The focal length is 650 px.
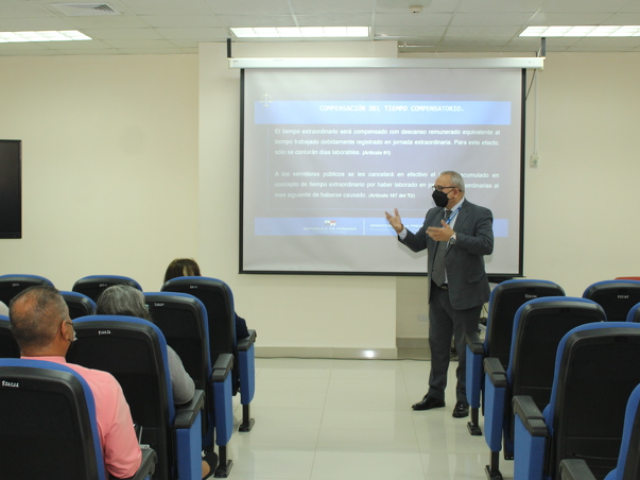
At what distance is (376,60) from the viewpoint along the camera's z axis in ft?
20.0

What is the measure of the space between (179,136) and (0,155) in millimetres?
1783

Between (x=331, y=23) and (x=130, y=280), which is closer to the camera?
(x=130, y=280)

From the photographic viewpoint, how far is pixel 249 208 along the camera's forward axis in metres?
6.24

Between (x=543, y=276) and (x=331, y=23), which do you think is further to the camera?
(x=543, y=276)

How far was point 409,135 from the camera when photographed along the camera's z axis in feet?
20.3

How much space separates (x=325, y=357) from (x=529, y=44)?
11.9 feet

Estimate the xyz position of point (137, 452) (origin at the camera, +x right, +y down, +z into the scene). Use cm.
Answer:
(-58, 67, 203)

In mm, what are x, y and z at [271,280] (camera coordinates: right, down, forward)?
(-480, 401, 6357)

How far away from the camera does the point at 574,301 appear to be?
9.54 ft

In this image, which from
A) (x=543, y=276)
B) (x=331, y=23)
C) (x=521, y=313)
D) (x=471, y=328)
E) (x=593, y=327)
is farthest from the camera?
(x=543, y=276)

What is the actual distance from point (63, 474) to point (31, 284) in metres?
2.52

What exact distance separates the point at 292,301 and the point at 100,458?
460 centimetres

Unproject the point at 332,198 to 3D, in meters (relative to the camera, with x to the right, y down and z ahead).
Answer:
(0.12, -0.40, 6.21)

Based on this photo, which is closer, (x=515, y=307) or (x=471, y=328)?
(x=515, y=307)

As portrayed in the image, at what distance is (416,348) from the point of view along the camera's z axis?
676 cm

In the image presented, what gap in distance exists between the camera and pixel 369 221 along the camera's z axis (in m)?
6.21

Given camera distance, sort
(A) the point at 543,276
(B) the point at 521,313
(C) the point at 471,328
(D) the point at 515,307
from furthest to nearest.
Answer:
(A) the point at 543,276 → (C) the point at 471,328 → (D) the point at 515,307 → (B) the point at 521,313

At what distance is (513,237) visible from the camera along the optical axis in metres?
6.18

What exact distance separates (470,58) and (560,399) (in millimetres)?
4387

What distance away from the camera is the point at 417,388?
5332 millimetres

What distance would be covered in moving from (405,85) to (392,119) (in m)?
0.34

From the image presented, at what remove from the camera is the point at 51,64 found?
6839 millimetres
